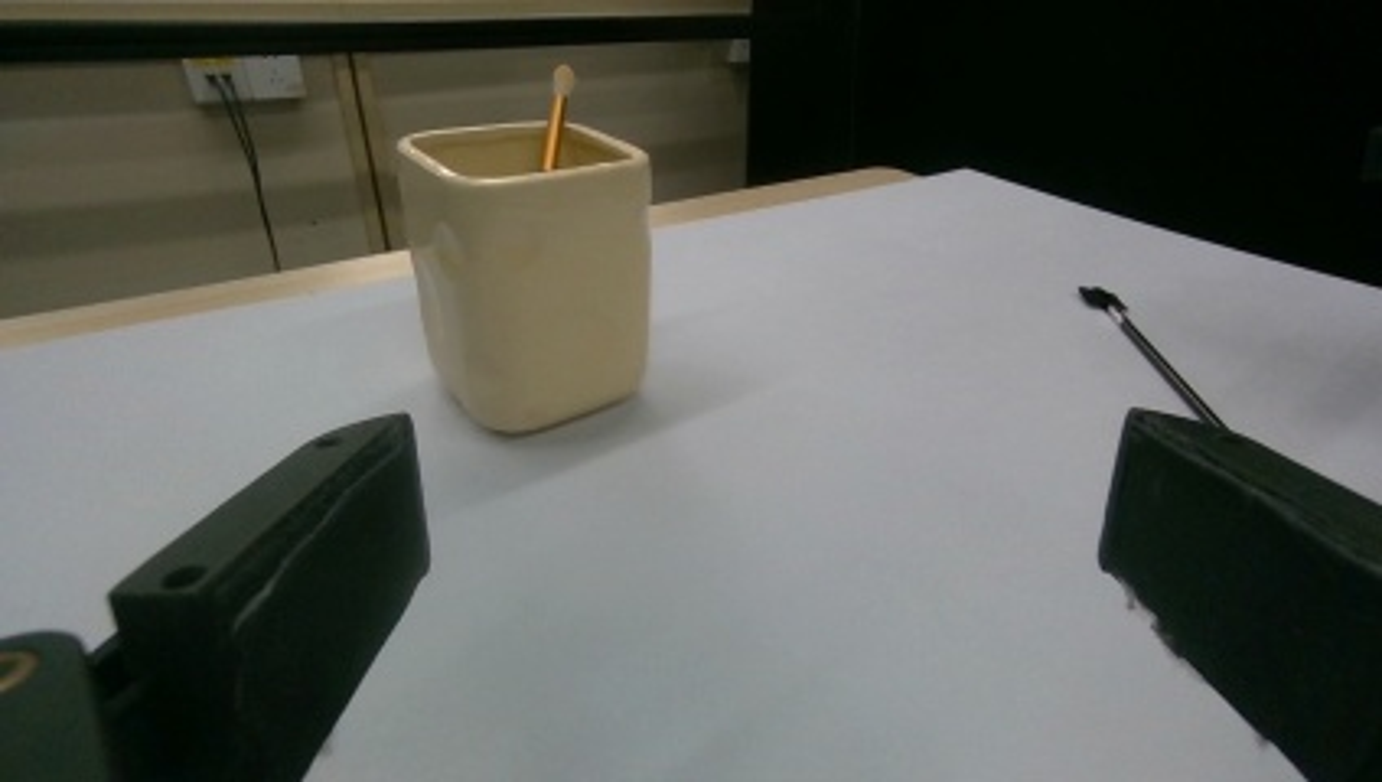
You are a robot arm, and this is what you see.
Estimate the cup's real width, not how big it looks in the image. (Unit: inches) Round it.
4
